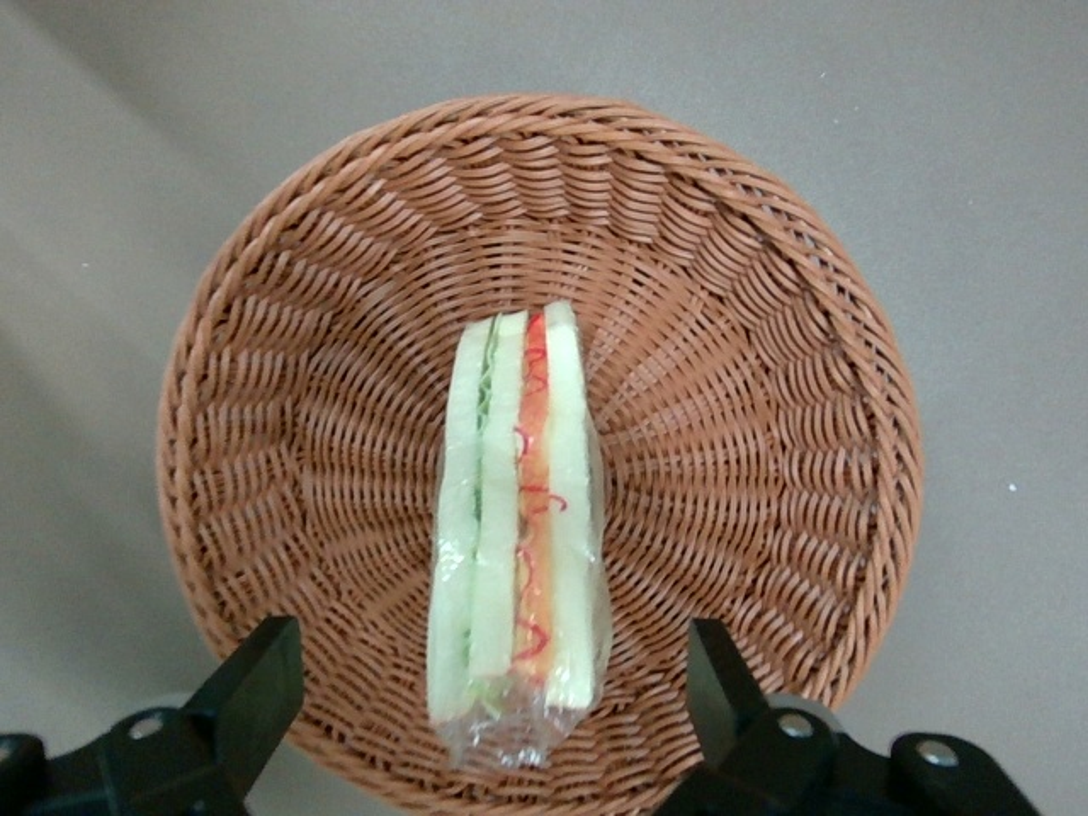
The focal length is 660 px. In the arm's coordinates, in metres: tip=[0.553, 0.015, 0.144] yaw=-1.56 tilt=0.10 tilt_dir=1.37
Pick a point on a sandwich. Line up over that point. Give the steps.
Sandwich: at (519, 526)
Spot straight below the gripper: (517, 577)
Error right in the picture ≈ -0.001 m
Error up in the picture ≈ 0.011 m
Picture right, in the arm's axes = (cos(yaw), sin(yaw)) = (cos(-1.56), sin(-1.56)) = (0.011, -1.000)
Picture up, in the arm's axes = (-sin(yaw), cos(yaw)) = (1.000, 0.011)
Move = error right · picture right + error up · picture up = -0.001 · (0.011, -1.000) + 0.011 · (1.000, 0.011) = (0.011, 0.001) m
New position = tip + move = (0.553, 0.015) + (0.011, 0.001) = (0.564, 0.016) m
Distance to move = √(0.011² + 0.001²) = 0.011 m
Lined up to begin with (within 0.02 m)? 0.011 < 0.02, so yes
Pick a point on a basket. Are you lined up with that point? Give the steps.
Basket: at (306, 424)
Spot straight below the gripper: (517, 577)
Error right in the picture ≈ -0.110 m
Error up in the picture ≈ 0.029 m
Picture right, in the arm's axes = (cos(yaw), sin(yaw)) = (cos(-1.56), sin(-1.56)) = (0.011, -1.000)
Picture up, in the arm's axes = (-sin(yaw), cos(yaw)) = (1.000, 0.011)
Move = error right · picture right + error up · picture up = -0.110 · (0.011, -1.000) + 0.029 · (1.000, 0.011) = (0.028, 0.110) m
New position = tip + move = (0.553, 0.015) + (0.028, 0.110) = (0.581, 0.125) m
Distance to move = √(0.028² + 0.110²) = 0.114 m
Lined up (within 0.02 m)? 0.114 ≥ 0.02, so no
